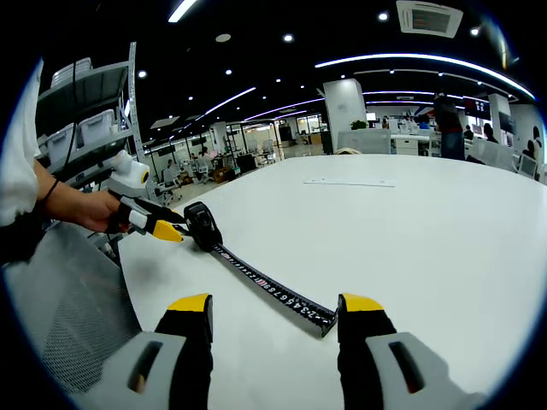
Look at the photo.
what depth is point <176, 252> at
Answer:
0.338 m
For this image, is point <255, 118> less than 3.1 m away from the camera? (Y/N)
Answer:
N
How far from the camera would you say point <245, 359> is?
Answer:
0.126 m
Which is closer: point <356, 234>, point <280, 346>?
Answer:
point <280, 346>
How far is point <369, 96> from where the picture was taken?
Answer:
4.879 m
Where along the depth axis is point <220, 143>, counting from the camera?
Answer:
5.463 m
